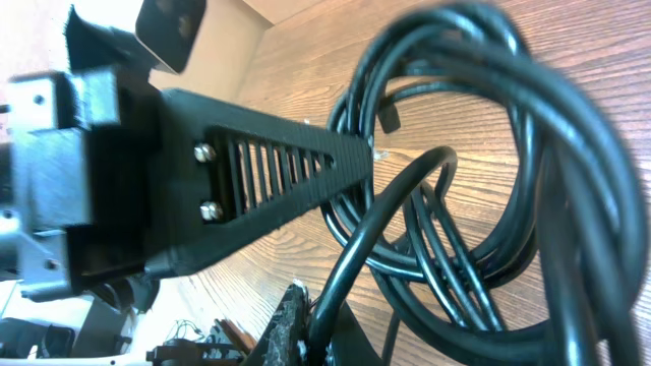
> How far back from the lens is the point at 142,132? Tell me briefly.
Around 103 mm.
> If I drew a straight line from the point at 142,132 to the point at 570,175, how long would it be? Tell me briefly.
Around 114 mm, point to point.
> Which is farther from the spot the photo was taken from, the point at 45,36 or the point at 237,74? Answer in a sentence.
The point at 237,74 is more distant.
> Find the depth of the point at 132,20. Tell me briefly.
Roughly 119 mm.
> From the camera's point of view, is the point at 570,175 more than 170 mm away?
no
> What distance is the point at 262,37 from the camera at? Answer in a sentence.
The depth is 1026 mm.
> What's the distance from my viewpoint to the point at 38,286? Answer in a sentence.
The camera is 83 mm from the point at 38,286.
